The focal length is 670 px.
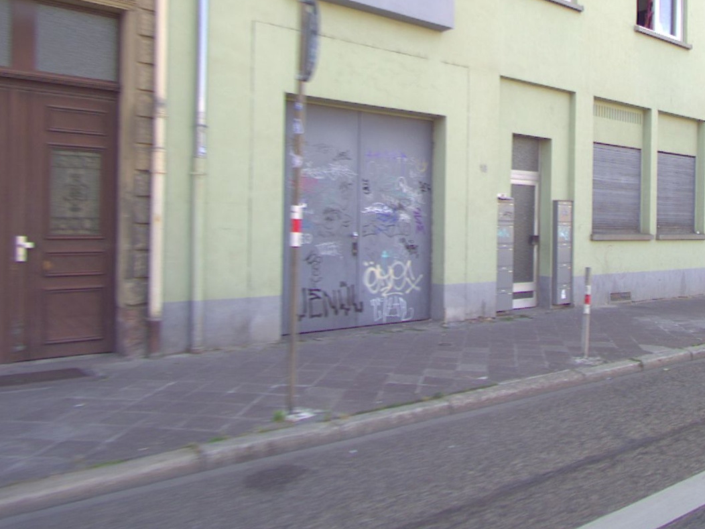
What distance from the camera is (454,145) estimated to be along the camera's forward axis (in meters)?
9.16

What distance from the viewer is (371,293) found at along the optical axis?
8.94 metres

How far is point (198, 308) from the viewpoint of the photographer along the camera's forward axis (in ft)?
23.9

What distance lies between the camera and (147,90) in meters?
6.97

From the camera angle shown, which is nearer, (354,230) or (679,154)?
(354,230)

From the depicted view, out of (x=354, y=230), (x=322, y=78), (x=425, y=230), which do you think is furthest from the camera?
(x=425, y=230)

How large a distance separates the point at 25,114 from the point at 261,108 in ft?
7.43

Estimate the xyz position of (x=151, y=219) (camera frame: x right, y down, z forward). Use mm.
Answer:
(-1998, -443, 7017)

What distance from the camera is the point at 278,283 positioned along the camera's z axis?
788 centimetres

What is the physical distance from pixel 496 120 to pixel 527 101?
0.88 metres

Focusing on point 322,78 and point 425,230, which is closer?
point 322,78

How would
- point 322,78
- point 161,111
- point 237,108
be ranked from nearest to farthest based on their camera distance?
point 161,111, point 237,108, point 322,78

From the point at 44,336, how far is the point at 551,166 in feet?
24.6

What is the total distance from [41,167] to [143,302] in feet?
5.18

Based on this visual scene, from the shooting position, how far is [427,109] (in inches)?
357

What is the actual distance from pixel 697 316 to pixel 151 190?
7.98m

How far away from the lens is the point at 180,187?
23.9 ft

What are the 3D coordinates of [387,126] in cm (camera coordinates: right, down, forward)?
(48, -179, 890)

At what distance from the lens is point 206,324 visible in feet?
24.4

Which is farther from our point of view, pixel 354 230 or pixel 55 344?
pixel 354 230

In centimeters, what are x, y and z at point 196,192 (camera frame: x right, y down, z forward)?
(-161, -74, 721)

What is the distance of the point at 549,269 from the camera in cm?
1069

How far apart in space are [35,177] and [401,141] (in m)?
4.38
